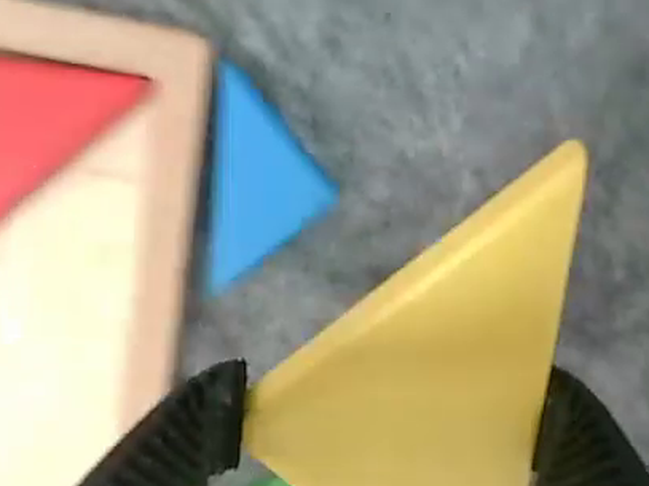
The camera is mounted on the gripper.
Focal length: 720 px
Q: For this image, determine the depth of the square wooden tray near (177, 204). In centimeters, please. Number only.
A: 14.8
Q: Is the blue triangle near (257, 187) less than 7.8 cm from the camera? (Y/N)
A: N
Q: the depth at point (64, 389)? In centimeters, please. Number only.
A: 16.1
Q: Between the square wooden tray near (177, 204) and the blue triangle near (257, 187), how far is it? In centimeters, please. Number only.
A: 1.7
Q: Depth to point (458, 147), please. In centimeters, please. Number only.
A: 15.6
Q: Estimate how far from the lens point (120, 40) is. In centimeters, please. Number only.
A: 14.3
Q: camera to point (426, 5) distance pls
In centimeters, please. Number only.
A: 15.1
